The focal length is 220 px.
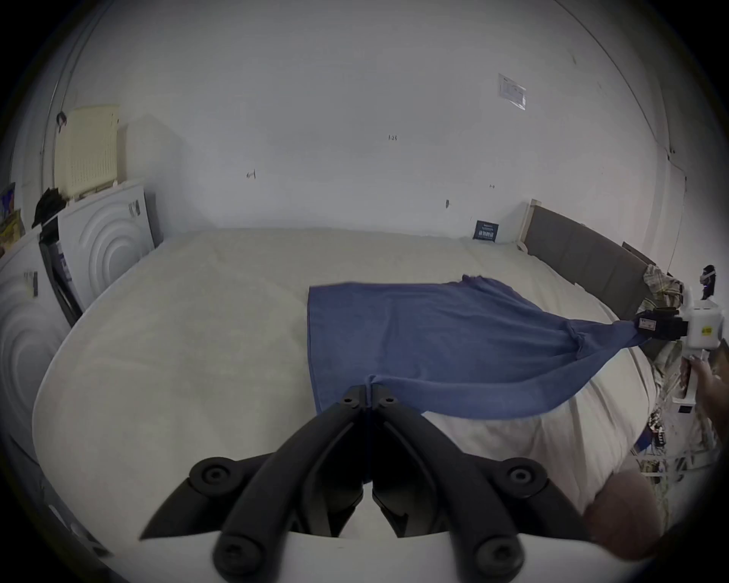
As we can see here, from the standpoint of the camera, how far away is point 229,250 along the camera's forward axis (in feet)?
2.118

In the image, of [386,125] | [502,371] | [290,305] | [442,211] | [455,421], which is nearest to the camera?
[455,421]

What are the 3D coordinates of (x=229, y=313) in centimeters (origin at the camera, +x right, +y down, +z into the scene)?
(-27.9, 4.4, 39.1)

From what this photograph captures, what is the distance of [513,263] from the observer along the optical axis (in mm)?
849

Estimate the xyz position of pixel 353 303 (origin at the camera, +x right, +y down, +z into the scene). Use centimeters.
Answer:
(-2.4, 2.5, 46.6)

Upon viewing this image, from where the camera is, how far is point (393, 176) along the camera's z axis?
3.036ft

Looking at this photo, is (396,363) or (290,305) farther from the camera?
(290,305)

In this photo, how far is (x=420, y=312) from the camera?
0.450 m

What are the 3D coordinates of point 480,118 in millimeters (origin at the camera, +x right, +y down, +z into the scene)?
(603, -903, 777)

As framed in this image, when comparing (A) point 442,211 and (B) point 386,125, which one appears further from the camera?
(A) point 442,211

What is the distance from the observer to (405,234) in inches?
39.11

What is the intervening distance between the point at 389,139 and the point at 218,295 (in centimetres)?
92.5

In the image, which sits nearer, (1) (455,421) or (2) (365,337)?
(1) (455,421)

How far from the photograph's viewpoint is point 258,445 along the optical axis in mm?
206

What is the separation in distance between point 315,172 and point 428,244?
602mm

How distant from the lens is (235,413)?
0.766ft

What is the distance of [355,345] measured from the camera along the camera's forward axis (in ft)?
1.202

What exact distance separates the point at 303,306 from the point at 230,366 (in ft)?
0.638

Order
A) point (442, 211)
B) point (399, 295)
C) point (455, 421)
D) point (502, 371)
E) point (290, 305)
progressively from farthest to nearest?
point (442, 211), point (399, 295), point (290, 305), point (502, 371), point (455, 421)

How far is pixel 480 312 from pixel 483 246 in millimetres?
722

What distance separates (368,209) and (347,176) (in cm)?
19.0

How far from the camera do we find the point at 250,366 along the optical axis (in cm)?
30.3

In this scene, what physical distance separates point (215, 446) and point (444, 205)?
4.034 ft
